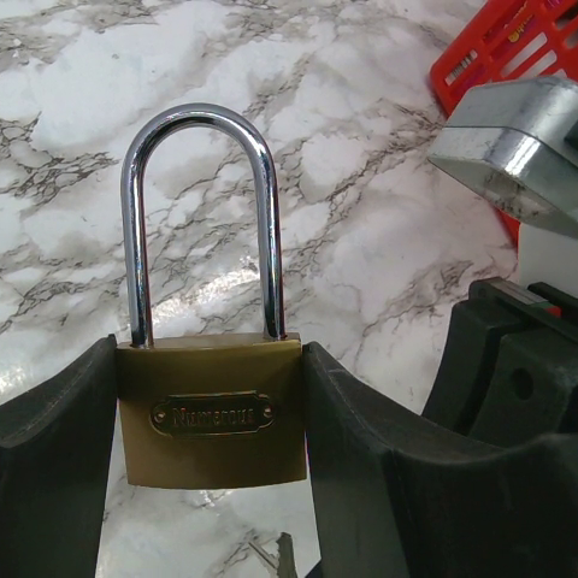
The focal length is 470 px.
Estimate the distance from the camera to the brass padlock. Tell me briefly.
Answer: Roughly 5.4in.
Determine the physical width of the brass padlock. Tell me briefly.
Answer: About 1.8in, judging by the image.
What is the real-world size of the brass padlock at its longest? Tell me briefly.
Answer: Maybe 4.4in.
